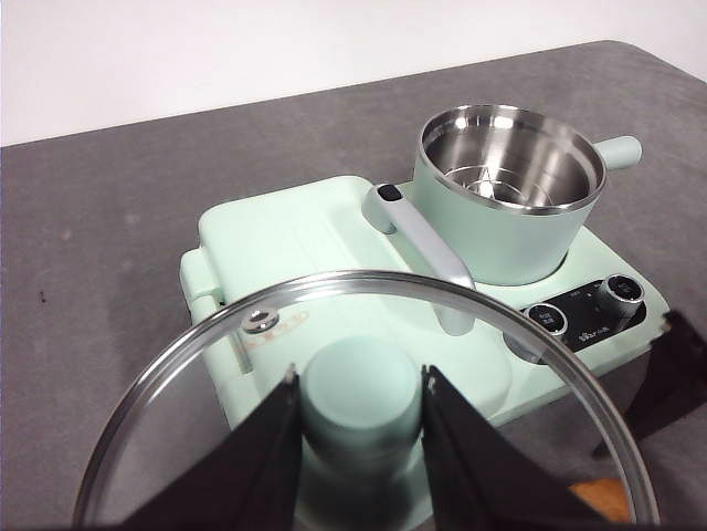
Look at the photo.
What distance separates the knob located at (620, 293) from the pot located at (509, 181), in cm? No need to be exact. 15cm.
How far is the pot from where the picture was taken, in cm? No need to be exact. 50cm.
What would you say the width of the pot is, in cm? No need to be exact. 14cm.
